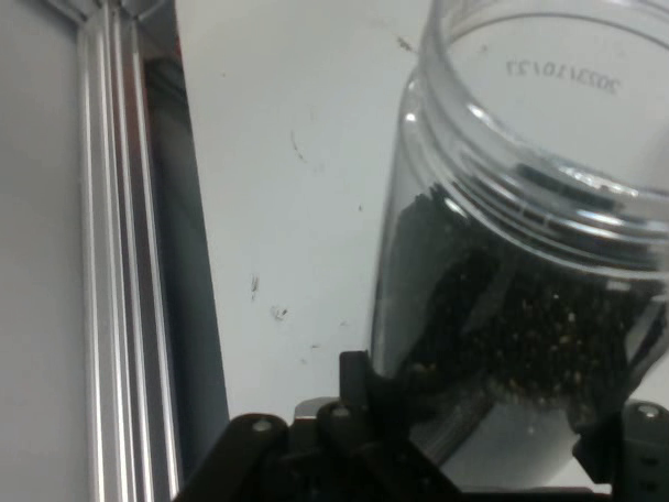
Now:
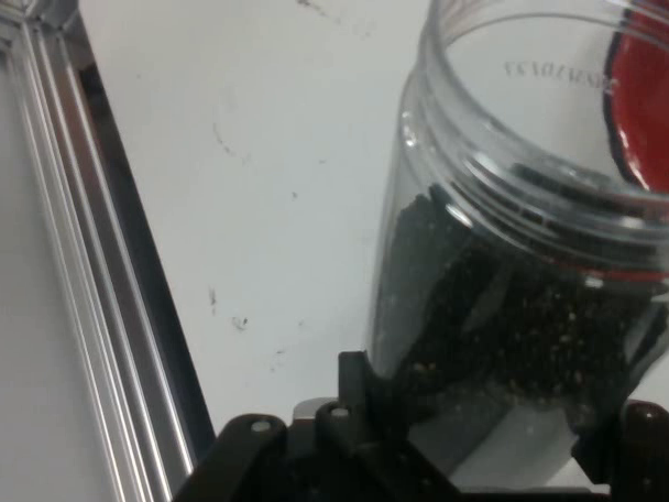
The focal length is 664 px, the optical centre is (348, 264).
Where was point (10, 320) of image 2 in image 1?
[31, 268]
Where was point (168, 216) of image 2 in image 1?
[225, 204]
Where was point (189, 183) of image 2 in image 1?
[254, 178]
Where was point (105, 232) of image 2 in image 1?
[138, 211]
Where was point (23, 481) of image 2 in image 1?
[10, 424]
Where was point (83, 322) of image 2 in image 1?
[100, 287]
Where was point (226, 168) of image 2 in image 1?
[295, 173]
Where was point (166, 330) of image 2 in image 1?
[174, 316]
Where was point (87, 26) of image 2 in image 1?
[179, 20]
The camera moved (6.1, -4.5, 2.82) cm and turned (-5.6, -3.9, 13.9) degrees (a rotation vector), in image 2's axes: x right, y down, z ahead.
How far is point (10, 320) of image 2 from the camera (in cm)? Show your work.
In image 1: (31, 268)
Lens distortion: small
Corrected for the turn = (31, 268) rotated by (5.6, 3.9, -13.9) degrees = (87, 273)
Disparity in x = 87 - 10 = 77 px
Pixels from centre = 87 - 348 = -261 px
Depth = (focal length * move right - pixels from centre * move ahead) / disparity = (664 * 6.1 - (-261) * 2.82) / 77 = (4050.4 - (-736.02)) / 77 = 4786.42 / 77 = 62.2 cm
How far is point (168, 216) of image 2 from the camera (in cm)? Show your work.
In image 1: (225, 204)
Lens distortion: small
Corrected for the turn = (225, 204) rotated by (5.6, 3.9, -13.9) degrees = (251, 166)
Disparity in x = 251 - 168 = 83 px
Pixels from centre = 251 - 348 = -97 px
Depth = (focal length * move right - pixels from centre * move ahead) / disparity = (664 * 6.1 - (-97) * 2.82) / 83 = (4050.4 - (-273.54)) / 83 = 4323.94 / 83 = 52.1 cm
